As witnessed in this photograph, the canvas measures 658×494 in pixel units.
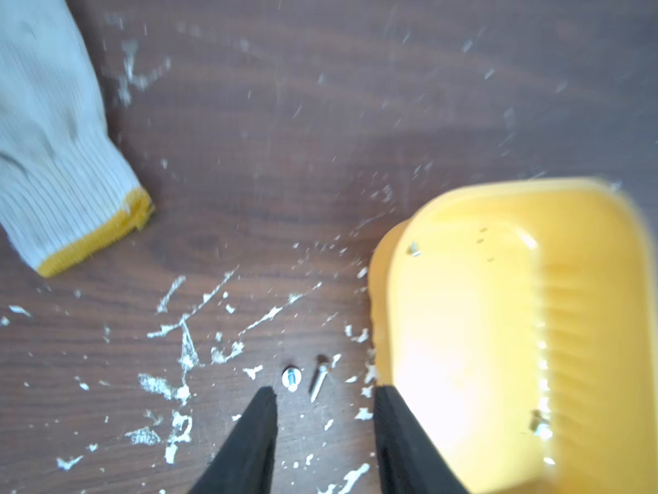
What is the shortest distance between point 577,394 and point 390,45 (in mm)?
269

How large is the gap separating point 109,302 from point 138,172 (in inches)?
3.03

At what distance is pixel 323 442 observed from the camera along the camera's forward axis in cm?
19.3

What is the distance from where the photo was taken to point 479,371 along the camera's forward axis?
8.46 inches

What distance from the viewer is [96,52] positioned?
0.164m

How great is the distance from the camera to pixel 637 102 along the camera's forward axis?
0.247m

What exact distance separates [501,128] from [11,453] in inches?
15.04

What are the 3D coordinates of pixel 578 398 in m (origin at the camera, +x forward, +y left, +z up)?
(0.201, -0.176, -0.100)

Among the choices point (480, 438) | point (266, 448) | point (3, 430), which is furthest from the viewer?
point (480, 438)

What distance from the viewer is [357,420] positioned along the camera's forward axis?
19.8cm

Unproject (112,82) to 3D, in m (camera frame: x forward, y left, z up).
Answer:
(0.166, 0.134, 0.095)

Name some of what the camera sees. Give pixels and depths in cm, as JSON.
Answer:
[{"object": "brown wooden table", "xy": [309, 171], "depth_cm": 19.0}, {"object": "white knitted glove", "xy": [9, 128], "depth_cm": 14.7}]

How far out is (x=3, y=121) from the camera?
14.6 cm

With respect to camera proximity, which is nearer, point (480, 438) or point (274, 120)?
point (274, 120)

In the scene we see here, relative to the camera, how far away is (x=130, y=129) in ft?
0.552

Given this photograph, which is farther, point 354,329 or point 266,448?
point 354,329

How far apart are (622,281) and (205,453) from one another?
0.279m

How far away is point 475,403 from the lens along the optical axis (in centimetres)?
21.4
